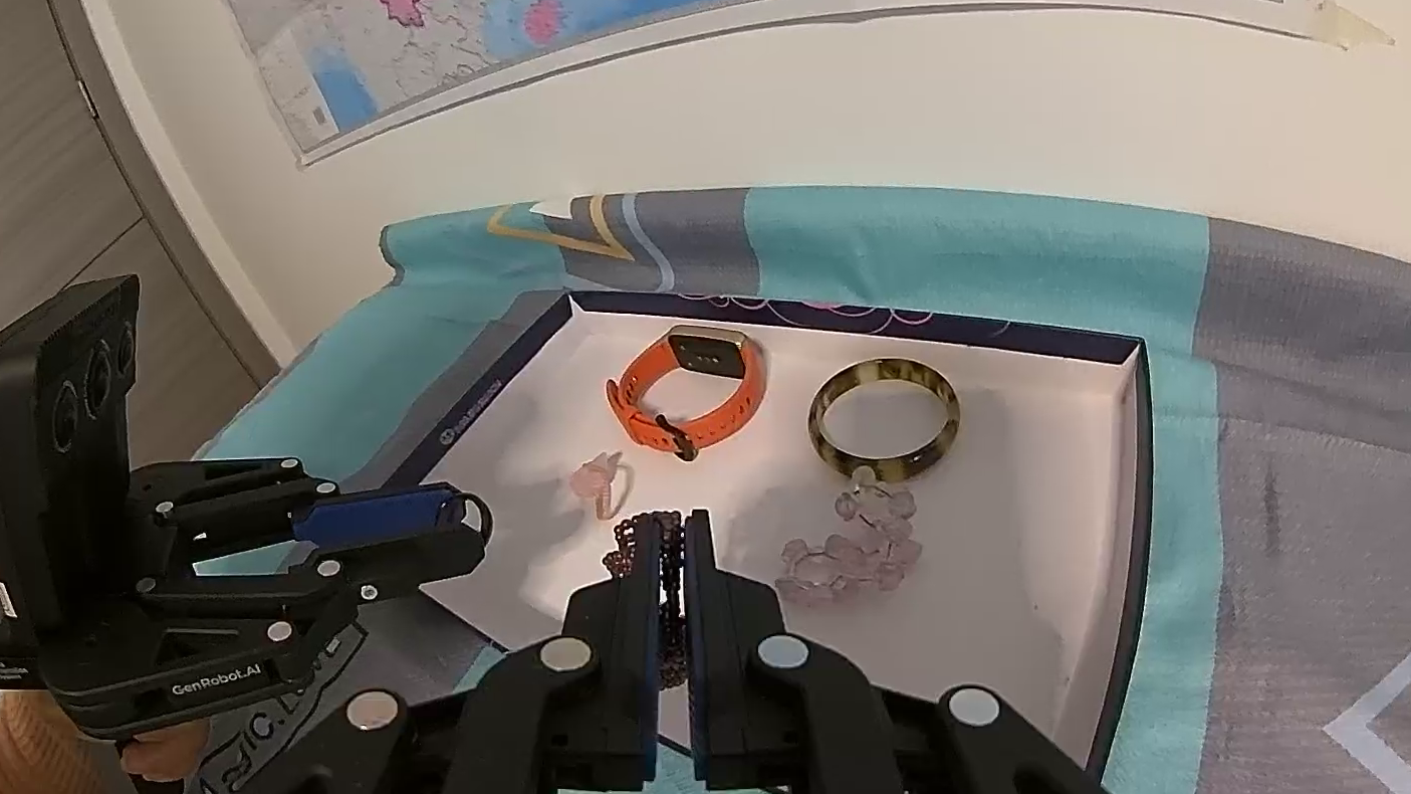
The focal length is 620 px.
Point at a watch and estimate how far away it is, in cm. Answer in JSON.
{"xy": [714, 352], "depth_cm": 28.5}
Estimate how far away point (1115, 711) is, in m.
0.105
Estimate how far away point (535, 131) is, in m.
0.421
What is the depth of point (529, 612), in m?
0.228
